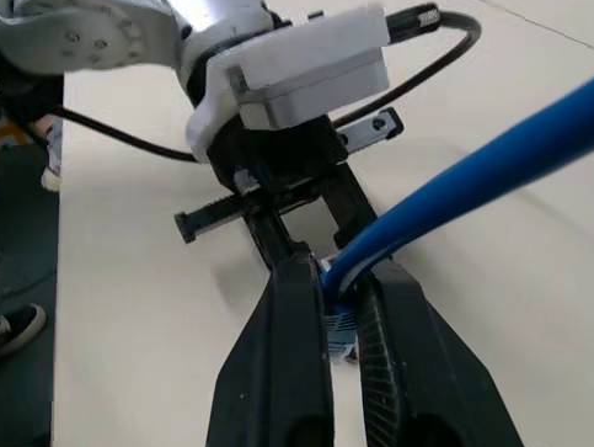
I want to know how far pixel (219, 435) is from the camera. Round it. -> 6 centimeters
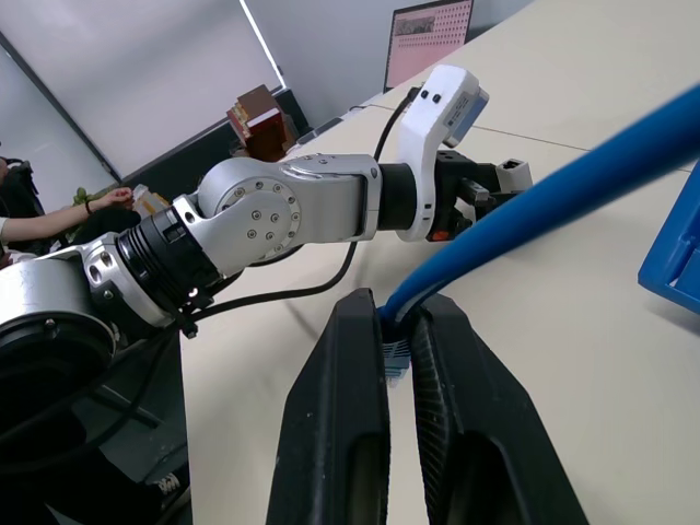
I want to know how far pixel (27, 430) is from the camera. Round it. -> 24 centimeters
